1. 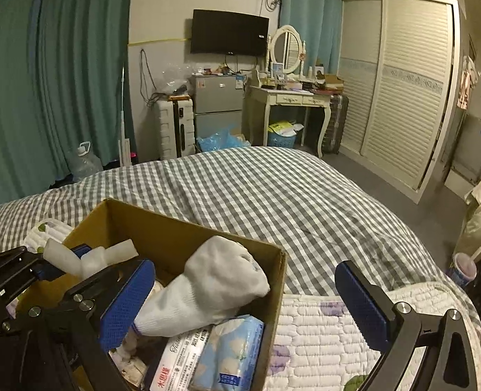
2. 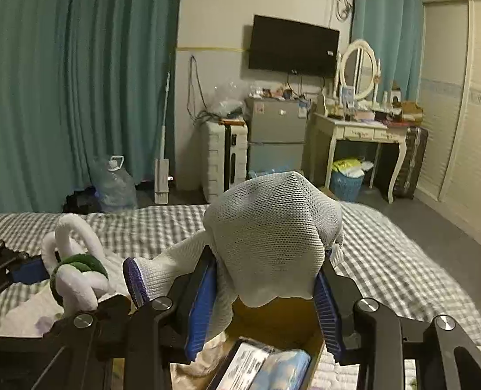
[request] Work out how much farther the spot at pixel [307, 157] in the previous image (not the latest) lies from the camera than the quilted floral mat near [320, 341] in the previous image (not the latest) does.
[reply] 368mm
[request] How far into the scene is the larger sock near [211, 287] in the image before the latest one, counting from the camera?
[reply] 163mm
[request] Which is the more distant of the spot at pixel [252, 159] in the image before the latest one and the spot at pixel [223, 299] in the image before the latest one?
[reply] the spot at pixel [252, 159] in the image before the latest one
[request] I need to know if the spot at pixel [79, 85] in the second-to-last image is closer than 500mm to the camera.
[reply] nope
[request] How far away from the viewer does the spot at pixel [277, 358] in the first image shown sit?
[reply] 197mm
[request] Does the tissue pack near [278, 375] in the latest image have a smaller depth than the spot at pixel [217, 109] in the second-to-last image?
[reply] yep
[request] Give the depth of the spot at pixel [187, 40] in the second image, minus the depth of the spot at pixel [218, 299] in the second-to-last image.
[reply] 1579mm
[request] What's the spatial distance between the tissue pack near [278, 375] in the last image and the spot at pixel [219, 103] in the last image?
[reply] 1736mm
